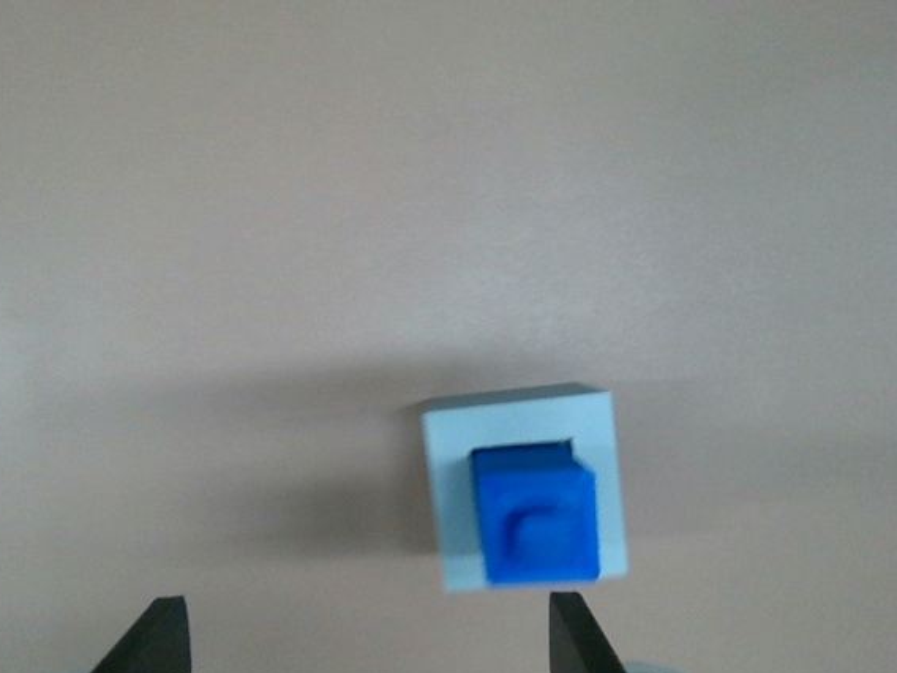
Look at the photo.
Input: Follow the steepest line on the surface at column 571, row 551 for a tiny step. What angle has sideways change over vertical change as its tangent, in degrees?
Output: 85
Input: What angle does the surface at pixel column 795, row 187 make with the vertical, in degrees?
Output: 90
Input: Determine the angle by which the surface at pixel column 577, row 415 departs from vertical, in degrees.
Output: 87
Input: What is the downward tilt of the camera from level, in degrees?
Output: 89
